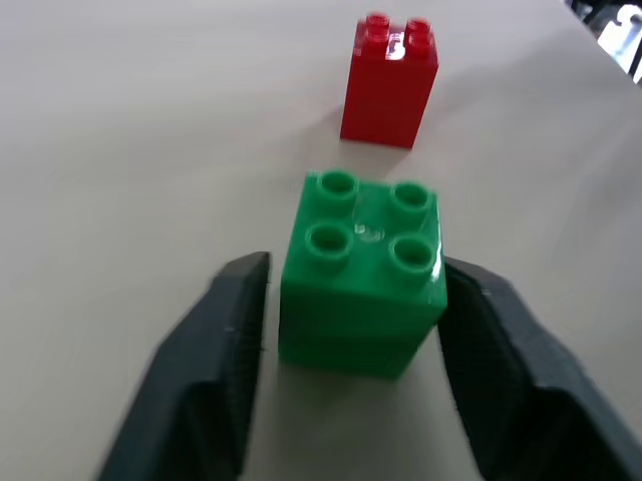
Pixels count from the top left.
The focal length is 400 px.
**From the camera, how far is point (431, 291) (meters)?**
The estimated depth of point (431, 291) from the camera is 0.08 m.

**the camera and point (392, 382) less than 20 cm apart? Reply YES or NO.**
YES

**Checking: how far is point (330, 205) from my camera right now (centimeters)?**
Measured from the camera, point (330, 205) is 9 cm away.

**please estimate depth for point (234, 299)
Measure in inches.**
Seen from the camera, point (234, 299) lies at a depth of 3 in.

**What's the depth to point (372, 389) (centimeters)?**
Point (372, 389) sits 10 cm from the camera.

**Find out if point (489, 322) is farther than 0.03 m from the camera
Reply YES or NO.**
YES

